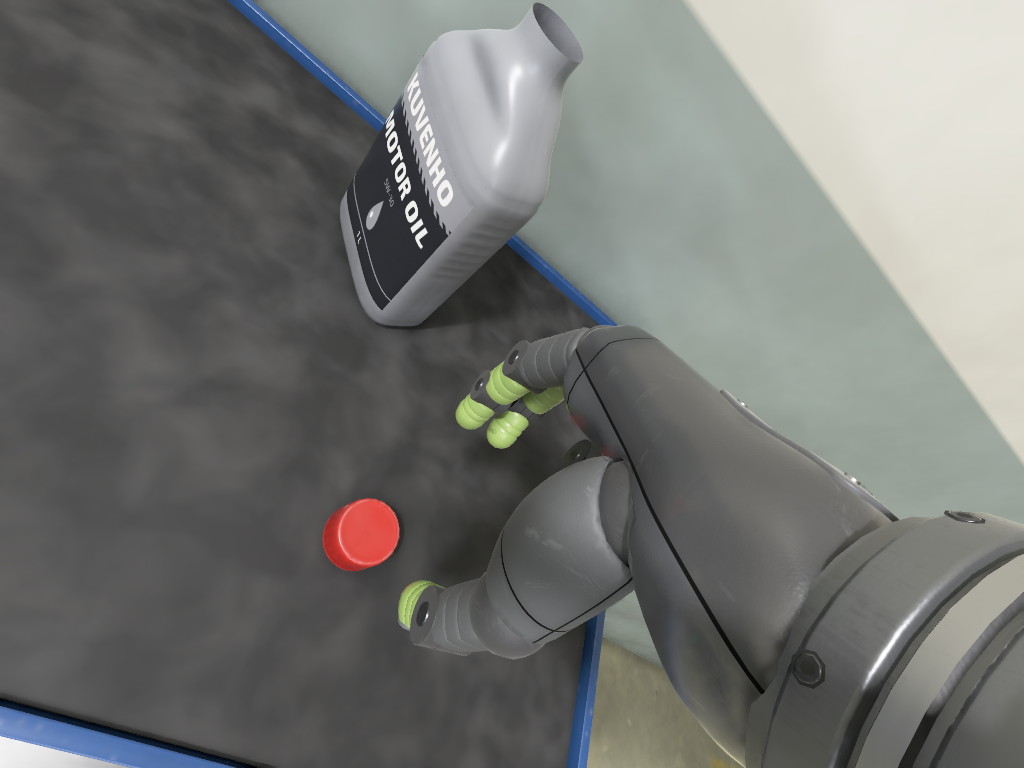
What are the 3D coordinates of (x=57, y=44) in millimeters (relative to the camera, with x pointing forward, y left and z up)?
(292, 277, 207)

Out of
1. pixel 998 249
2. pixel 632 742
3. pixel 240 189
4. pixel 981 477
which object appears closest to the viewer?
pixel 240 189

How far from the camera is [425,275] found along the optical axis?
308mm

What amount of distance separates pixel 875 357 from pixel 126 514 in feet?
2.098

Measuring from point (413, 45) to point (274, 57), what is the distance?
11.7 centimetres

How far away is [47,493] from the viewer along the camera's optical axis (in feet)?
0.709

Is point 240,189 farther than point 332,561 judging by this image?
Yes

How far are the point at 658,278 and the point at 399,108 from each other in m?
0.306

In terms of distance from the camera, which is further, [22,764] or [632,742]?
[632,742]

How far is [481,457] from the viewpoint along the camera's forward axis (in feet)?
1.231

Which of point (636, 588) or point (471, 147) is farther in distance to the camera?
point (471, 147)

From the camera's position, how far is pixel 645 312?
53.7 cm

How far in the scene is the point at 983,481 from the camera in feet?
1.989

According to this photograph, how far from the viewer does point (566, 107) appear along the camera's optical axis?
15.61 inches

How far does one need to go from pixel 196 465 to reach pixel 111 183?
17.7cm

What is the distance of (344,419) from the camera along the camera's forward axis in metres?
0.317

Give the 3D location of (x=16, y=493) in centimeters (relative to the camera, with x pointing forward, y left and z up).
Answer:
(21.0, 21.7, -4.8)

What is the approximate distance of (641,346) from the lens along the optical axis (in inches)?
4.89

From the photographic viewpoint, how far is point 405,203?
0.296 m

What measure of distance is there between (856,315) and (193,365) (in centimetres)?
56.4

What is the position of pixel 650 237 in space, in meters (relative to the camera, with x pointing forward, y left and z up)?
(0.466, -0.135, 0.143)

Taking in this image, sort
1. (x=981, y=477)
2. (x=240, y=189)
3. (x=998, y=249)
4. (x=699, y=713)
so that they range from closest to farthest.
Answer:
(x=699, y=713) < (x=240, y=189) < (x=998, y=249) < (x=981, y=477)
